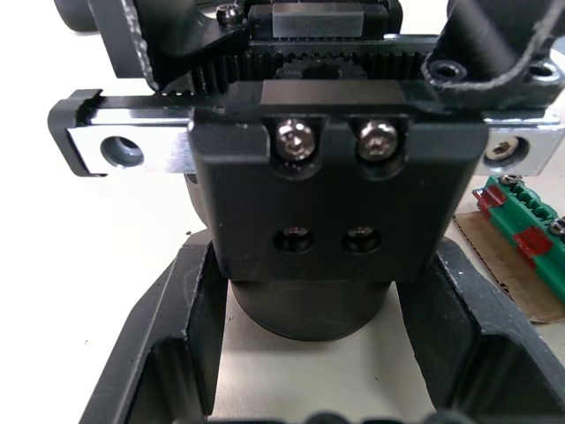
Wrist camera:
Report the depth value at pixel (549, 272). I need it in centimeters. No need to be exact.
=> Approximately 10 centimeters
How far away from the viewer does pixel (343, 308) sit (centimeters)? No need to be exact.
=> Approximately 8 centimeters
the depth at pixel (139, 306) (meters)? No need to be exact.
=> Approximately 0.06 meters
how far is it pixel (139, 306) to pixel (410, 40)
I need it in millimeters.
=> Approximately 71 millimeters
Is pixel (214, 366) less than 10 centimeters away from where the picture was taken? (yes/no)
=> Yes
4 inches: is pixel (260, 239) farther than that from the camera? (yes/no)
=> No
